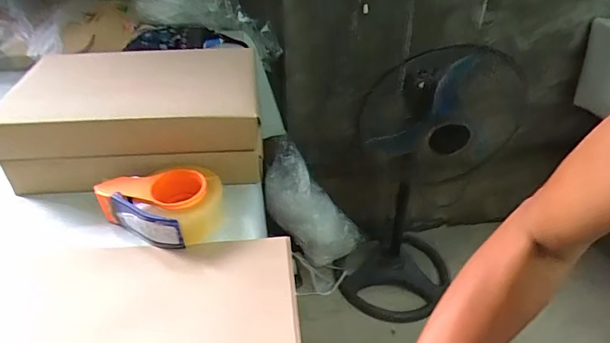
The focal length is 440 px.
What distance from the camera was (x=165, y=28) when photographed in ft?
3.713

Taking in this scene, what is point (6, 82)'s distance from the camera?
103.5cm

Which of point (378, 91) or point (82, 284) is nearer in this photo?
point (82, 284)

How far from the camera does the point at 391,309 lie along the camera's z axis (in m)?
1.543

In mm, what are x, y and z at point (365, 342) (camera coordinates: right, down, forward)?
(197, 556, 1414)

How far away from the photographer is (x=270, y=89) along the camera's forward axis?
144.3cm

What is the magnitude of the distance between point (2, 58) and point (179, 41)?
1.318ft

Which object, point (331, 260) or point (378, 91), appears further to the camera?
point (331, 260)

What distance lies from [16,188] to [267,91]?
2.893ft

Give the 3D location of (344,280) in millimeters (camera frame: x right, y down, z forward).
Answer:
(147, 406, 1618)

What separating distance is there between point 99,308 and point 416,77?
105.9 centimetres

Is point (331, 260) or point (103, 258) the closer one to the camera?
point (103, 258)

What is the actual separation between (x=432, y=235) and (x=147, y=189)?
1510 mm

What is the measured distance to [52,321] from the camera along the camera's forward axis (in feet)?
1.796

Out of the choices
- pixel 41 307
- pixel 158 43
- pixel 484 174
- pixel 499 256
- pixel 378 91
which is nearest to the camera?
pixel 499 256

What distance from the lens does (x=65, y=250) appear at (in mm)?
613

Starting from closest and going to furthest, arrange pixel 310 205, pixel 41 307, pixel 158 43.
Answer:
1. pixel 41 307
2. pixel 158 43
3. pixel 310 205

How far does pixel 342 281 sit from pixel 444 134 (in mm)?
771

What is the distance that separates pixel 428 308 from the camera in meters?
1.543

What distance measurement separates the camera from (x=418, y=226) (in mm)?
1905

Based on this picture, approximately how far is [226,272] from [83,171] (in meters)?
0.294

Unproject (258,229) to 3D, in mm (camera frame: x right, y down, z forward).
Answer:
(-74, 93, 692)

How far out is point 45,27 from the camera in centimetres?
99.4
